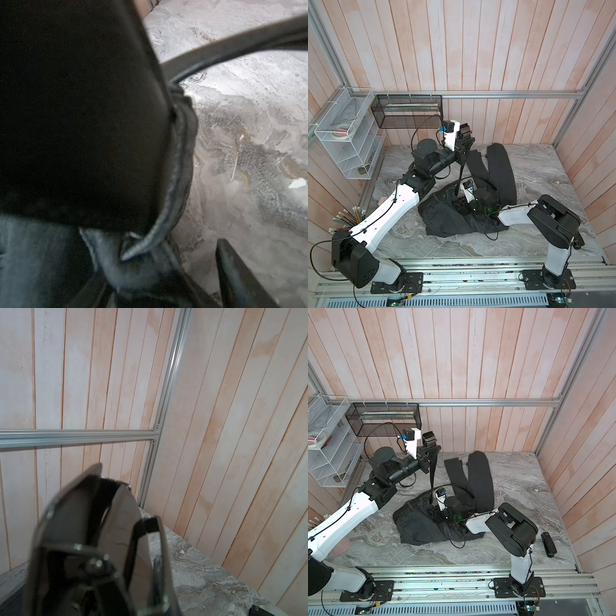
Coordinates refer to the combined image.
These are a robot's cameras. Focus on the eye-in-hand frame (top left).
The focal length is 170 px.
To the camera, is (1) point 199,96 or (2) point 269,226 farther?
(1) point 199,96

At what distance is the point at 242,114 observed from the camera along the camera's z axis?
185mm

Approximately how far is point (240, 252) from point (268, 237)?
0.080 ft

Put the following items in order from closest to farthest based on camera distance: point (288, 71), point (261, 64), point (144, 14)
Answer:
point (288, 71), point (261, 64), point (144, 14)

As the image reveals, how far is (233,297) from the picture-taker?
0.07 m

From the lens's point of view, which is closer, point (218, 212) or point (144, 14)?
point (218, 212)

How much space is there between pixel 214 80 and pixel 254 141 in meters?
0.11

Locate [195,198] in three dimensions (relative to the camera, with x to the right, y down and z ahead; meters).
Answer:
(0.042, 0.041, 0.168)

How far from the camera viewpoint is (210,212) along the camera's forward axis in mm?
155

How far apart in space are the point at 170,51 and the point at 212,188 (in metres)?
0.28

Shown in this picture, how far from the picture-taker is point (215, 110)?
0.21 m

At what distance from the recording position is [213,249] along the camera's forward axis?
0.14 metres

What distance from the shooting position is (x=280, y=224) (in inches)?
4.81

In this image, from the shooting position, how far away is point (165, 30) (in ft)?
1.32

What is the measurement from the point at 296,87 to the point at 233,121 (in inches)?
2.85

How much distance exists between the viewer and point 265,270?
11.4 cm

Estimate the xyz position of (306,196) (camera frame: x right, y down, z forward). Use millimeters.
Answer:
(119, 31, 121)

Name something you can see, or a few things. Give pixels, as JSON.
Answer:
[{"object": "belt", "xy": [284, 34]}]
